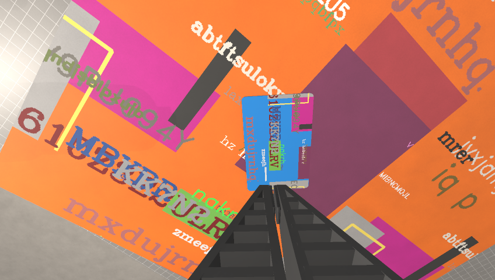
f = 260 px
Q: Does the card lie on the left-hand or right-hand side of the gripper?
A: right
Q: How far in front of the end effector tip, along its axis, is the card?
A: 3.7 inches
Q: Sideways and up-down adjustment to point the claw at point [296, 98]?
A: 1.0 inches to the right, then 0.7 inches up
Q: Required end-effector translation to point [26, 96]?
A: 6.8 inches to the left, then 0.8 inches up, then 3.6 inches forward
Q: how much distance between gripper fingers and point [37, 129]
A: 7.8 inches
